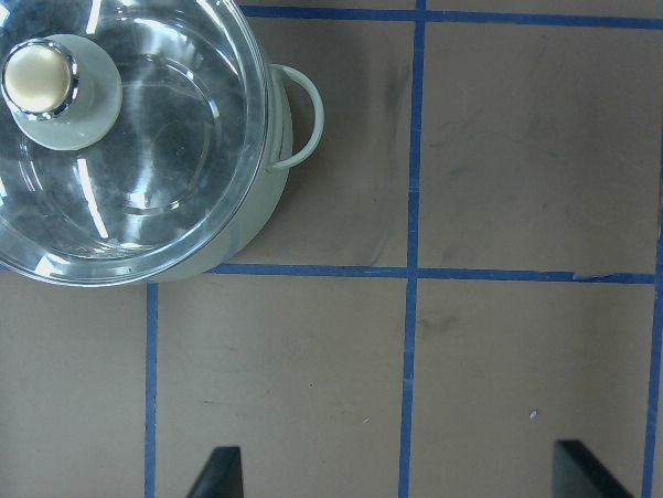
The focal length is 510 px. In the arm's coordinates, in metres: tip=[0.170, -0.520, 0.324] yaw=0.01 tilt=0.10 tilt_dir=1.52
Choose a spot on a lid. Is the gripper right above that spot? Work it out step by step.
Lid: at (167, 165)
Where the gripper would land: (368, 328)
Error right in the image ≈ -0.149 m
Error up in the image ≈ 0.135 m
Image right, in the arm's axes = (cos(yaw), sin(yaw)) = (cos(0.01), sin(0.01)) = (1.000, 0.010)
Image up, in the arm's axes = (-sin(yaw), cos(yaw)) = (-0.010, 1.000)
Move = error right × image right + error up × image up = -0.149 × (1.000, 0.010) + 0.135 × (-0.010, 1.000) = (-0.150, 0.134) m
New position = tip + move = (0.170, -0.520) + (-0.150, 0.134) = (0.020, -0.386) m
Distance to move = √((-0.150)² + 0.134²) = 0.201 m
Lined up (within 0.02 m)? 0.201 ≥ 0.02, so no
